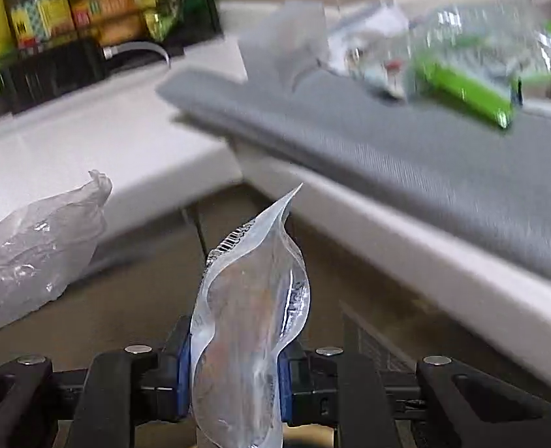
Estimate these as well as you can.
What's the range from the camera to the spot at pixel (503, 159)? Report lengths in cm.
It's about 30.2 cm away.
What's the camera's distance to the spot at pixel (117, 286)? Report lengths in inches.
Approximately 16.2 in.
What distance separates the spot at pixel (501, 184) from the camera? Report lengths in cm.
26.2 cm.
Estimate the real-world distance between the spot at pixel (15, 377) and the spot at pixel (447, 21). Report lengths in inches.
Best guess: 14.9 in.
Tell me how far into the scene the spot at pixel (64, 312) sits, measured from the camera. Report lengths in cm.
Around 39.1 cm.
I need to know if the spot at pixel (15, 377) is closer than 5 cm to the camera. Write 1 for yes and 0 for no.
0
